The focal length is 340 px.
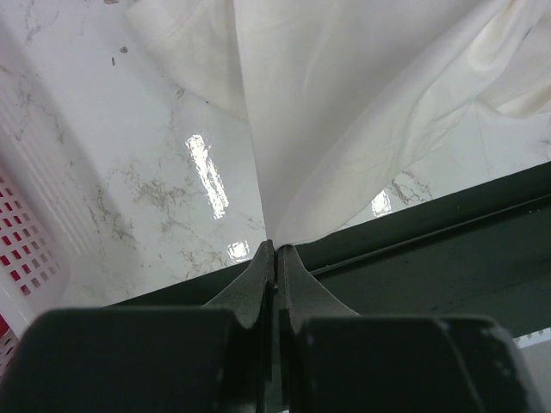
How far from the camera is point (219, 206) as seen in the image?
27.2 centimetres

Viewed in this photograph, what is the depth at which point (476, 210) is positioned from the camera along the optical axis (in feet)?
0.93

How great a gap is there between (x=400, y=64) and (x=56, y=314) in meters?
0.23

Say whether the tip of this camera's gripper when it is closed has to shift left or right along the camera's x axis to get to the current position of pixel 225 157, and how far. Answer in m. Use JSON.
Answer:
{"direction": "left", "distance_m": 0.041}

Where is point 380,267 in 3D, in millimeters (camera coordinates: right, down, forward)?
(86, 51, 288)

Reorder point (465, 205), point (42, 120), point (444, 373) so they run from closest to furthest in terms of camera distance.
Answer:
1. point (444, 373)
2. point (42, 120)
3. point (465, 205)

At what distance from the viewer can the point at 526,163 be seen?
275 millimetres

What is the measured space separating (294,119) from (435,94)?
9.4cm

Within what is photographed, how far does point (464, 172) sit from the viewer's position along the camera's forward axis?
0.28 meters

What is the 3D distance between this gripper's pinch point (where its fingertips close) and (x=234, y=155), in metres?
0.13

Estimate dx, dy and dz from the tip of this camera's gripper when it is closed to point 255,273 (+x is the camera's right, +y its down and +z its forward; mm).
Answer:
(-6, 1, -46)

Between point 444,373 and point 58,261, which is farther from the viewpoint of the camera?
point 58,261

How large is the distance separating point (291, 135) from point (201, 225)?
0.343 ft

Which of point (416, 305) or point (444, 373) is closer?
point (444, 373)

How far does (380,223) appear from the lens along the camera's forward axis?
282 mm

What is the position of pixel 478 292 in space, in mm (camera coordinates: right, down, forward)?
(174, 74, 294)

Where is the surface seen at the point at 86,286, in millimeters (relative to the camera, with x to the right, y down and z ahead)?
(-163, 66, 281)

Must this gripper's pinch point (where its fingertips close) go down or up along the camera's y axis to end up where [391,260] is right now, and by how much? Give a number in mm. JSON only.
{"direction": "down", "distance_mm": 26}

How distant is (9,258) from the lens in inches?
7.96

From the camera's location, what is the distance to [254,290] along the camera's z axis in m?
0.09

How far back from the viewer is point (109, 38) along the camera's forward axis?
24.1 centimetres

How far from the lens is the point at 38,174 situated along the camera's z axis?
0.851ft

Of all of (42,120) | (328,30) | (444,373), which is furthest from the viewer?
(42,120)

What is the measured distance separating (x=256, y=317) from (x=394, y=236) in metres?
0.24

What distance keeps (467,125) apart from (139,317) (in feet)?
0.96

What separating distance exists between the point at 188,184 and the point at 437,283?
0.23 m

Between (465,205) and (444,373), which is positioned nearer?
(444,373)
